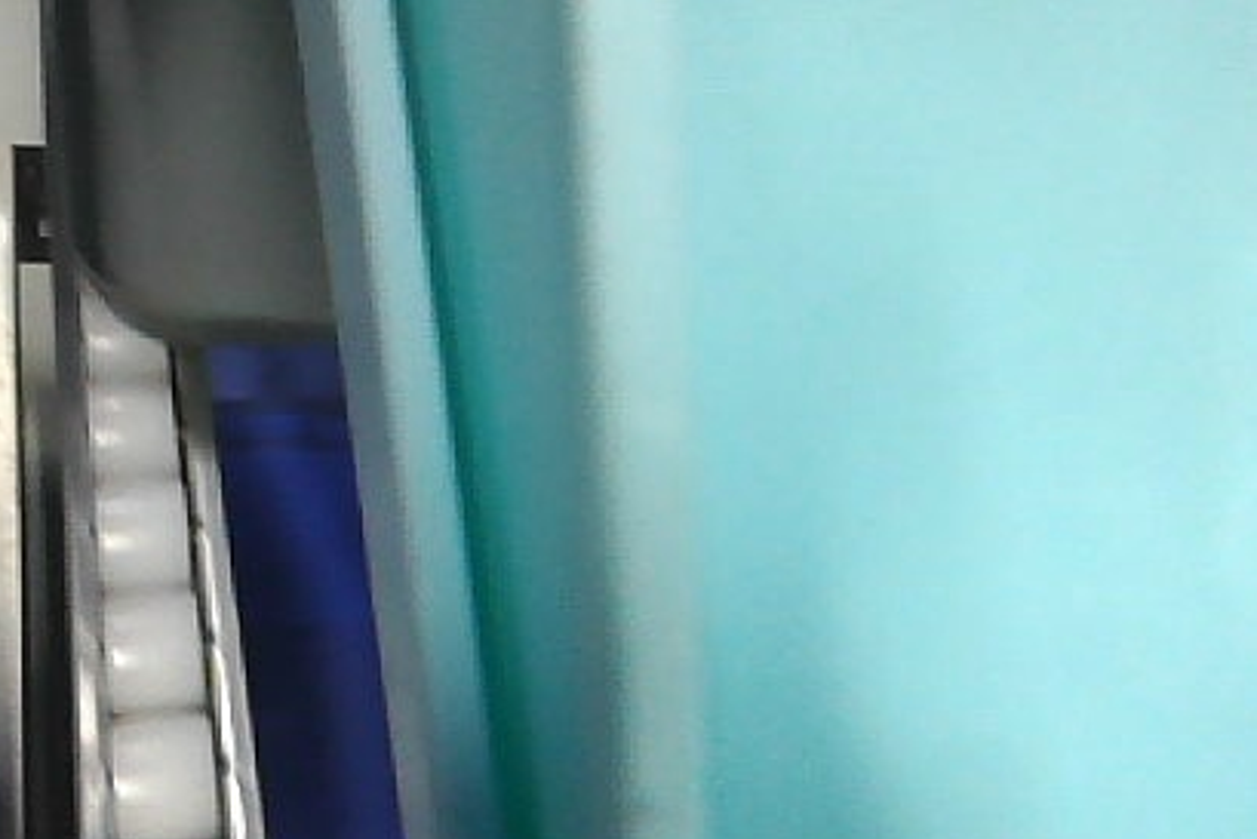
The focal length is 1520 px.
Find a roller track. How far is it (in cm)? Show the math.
Pixel: (155, 745)
Opposite edges: (82, 736), (247, 730)
Size in pixels = √((247 - 82)² + (736 - 730)²) = 165 px
Real size ≈ 3.7 cm
Distance = focal length × real size / size in pixels = 1520 × 3.7 / 165 = 34.1 cm
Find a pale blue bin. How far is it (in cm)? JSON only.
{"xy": [1052, 560], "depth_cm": 20.1}
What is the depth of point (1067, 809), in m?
0.204
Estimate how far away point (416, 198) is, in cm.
11.1
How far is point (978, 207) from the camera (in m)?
0.194
